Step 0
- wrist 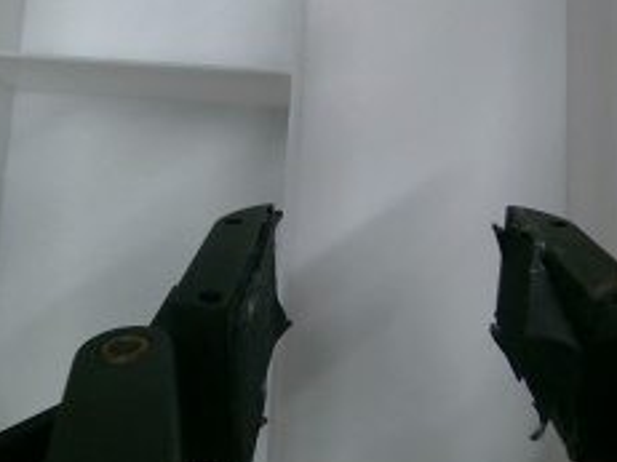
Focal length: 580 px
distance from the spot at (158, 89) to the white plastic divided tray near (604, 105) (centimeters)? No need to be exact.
12
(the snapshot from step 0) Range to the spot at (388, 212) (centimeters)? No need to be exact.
16
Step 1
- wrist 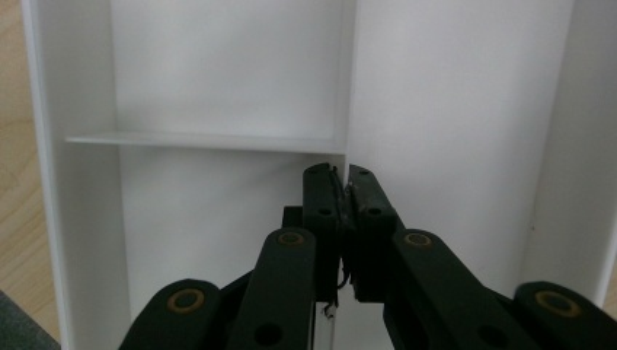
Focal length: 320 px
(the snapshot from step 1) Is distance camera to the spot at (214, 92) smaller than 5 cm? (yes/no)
no
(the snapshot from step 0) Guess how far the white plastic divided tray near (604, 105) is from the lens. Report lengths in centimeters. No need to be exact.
15
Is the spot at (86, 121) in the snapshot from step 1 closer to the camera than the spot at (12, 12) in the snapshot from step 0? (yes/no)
yes
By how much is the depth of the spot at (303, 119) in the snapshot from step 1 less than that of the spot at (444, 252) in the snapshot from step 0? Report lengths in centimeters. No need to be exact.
5
